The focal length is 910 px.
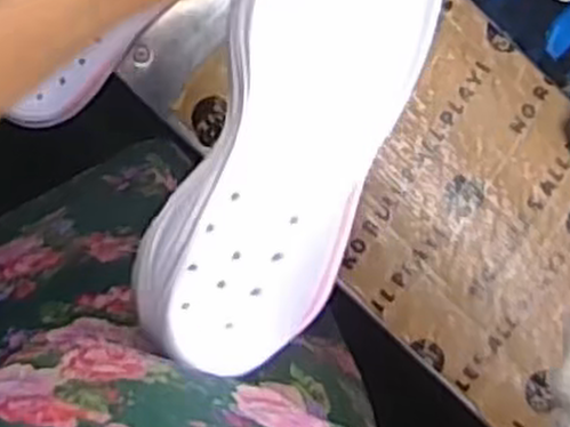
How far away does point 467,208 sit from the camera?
73.6cm

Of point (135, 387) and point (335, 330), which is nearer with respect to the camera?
point (135, 387)

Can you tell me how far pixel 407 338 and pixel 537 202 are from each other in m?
0.150

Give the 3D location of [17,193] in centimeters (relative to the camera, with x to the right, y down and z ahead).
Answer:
(-20.7, -1.5, 69.7)

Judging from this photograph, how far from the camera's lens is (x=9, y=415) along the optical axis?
1.012 ft

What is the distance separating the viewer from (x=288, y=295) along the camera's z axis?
1.408 ft

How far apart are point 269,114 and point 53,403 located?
153 mm

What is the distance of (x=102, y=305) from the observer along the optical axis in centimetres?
47.7

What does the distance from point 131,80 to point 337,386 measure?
0.276 meters

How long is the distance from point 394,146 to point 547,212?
13.4 centimetres

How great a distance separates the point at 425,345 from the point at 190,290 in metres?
0.368

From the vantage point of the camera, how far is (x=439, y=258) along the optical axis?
2.401 ft

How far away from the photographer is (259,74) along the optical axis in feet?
1.276

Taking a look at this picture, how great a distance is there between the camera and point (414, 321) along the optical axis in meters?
0.735

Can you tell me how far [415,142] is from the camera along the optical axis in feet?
2.368

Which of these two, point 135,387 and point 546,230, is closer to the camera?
point 135,387

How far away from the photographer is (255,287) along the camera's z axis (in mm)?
424

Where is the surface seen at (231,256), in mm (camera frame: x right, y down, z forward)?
(-24, 19, 416)

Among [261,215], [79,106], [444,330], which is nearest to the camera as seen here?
[261,215]

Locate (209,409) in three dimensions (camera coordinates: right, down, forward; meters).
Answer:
(-0.028, 0.071, 0.343)

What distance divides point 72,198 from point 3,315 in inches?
5.90

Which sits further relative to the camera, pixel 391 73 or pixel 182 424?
pixel 391 73

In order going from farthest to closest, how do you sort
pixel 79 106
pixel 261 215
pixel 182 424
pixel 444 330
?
1. pixel 444 330
2. pixel 79 106
3. pixel 261 215
4. pixel 182 424
